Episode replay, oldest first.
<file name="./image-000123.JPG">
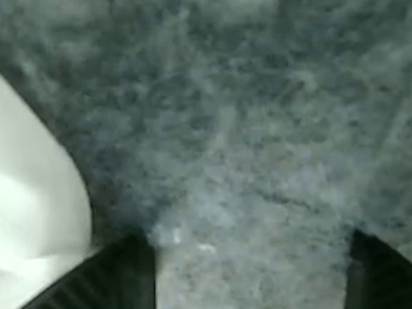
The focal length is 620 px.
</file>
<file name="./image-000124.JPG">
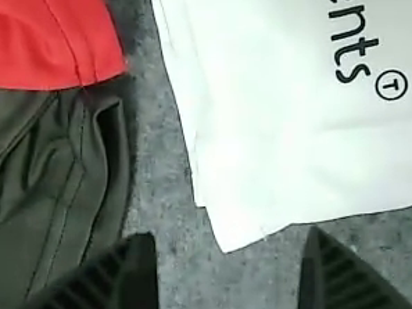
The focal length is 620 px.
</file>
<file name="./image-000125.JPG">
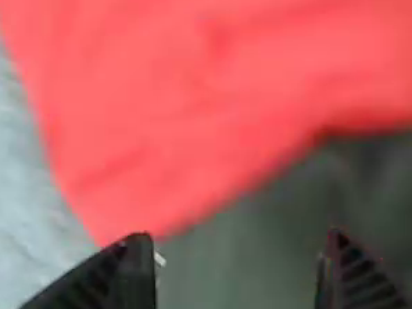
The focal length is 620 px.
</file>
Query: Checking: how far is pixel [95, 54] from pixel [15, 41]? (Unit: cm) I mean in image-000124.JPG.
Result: about 2.8 cm
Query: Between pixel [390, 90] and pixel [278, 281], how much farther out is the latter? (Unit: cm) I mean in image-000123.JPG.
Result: about 2.9 cm
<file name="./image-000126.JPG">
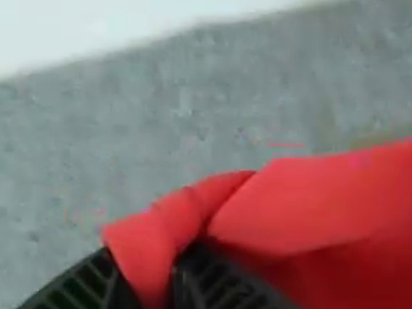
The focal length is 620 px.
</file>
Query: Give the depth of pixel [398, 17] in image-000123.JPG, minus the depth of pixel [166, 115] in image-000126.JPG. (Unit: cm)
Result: -25.2 cm
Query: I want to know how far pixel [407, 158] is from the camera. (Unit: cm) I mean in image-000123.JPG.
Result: about 10.7 cm
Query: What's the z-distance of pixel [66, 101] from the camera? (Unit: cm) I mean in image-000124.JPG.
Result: about 24.8 cm
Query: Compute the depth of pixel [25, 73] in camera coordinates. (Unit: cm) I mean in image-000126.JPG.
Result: about 39.3 cm
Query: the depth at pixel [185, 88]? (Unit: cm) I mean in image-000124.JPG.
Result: about 25.3 cm
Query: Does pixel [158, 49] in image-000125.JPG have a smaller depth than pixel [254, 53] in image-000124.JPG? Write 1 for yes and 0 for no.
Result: 1
